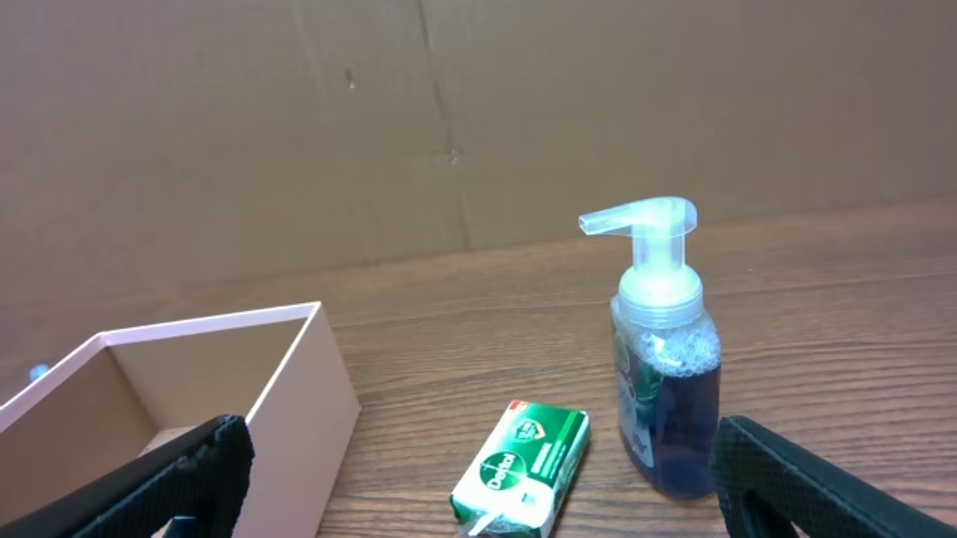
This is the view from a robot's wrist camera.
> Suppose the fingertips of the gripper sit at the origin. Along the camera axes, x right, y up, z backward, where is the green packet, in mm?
(22, -89, -179)
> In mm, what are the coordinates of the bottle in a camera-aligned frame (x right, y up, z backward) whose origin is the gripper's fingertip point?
(93, 2, -140)
